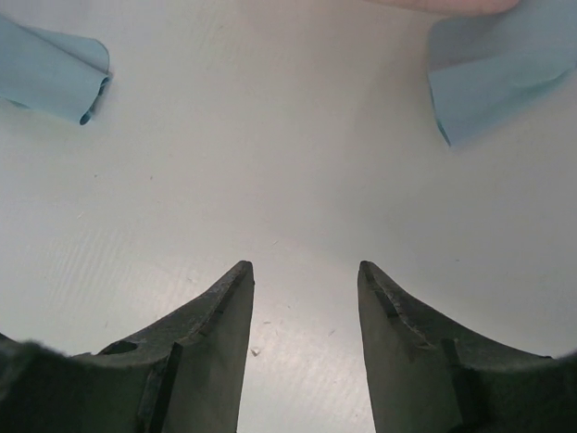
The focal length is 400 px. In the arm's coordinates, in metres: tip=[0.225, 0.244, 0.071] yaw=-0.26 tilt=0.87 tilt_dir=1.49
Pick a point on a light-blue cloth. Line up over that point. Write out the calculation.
Light-blue cloth: pixel (504, 56)
Spot straight below the gripper: (330, 249)
Offset right in the image ≈ 0.080 m
Offset up in the image ≈ 0.091 m
Image right, in the arm's axes = (cos(yaw), sin(yaw)) = (cos(-0.26), sin(-0.26)) = (0.966, -0.257)
Image up, in the arm's axes = (-sin(yaw), cos(yaw)) = (0.257, 0.966)
Move = offset right * image right + offset up * image up = 0.080 * (0.966, -0.257) + 0.091 * (0.257, 0.966) = (0.101, 0.067) m
New position = tip + move = (0.225, 0.244) + (0.101, 0.067) = (0.326, 0.311) m
Distance to move = sqrt(0.101^2 + 0.067^2) = 0.121 m
Lined up before the move (within 0.02 m)? 0.121 >= 0.02, so no
